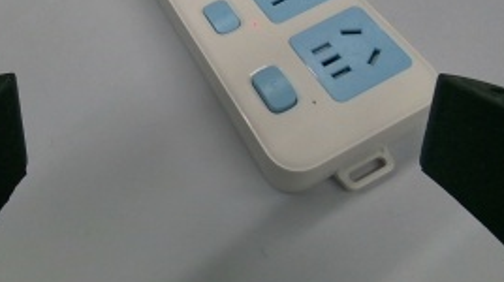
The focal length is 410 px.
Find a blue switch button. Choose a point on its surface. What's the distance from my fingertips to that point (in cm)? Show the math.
Where the fingertips would meet: at (230, 90), depth ≈ 11.2 cm
Blue switch button: at (269, 81), depth ≈ 15.5 cm
Ahead = object depth − fingertip depth = 15.5 − 11.2 = 4.3 cm
Right of the fingertips ≈ 1.9 cm
Down from the fingertips ≈ -0.2 cm
Straight-line distance = √(ahead² + right² + down²) = √(4.3² + 1.9² + (-0.2)²) = 4.7 cm
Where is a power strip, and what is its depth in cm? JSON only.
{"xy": [322, 79], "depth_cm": 15.4}
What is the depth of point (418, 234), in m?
0.15
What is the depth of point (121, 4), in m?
0.23
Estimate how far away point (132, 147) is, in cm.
18.3
